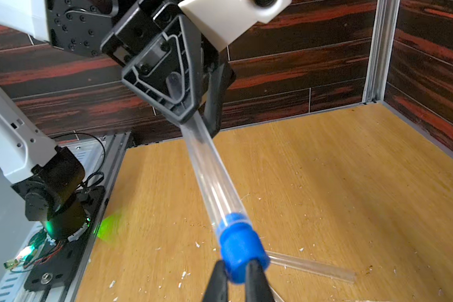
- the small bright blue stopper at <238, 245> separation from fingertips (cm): 0.9
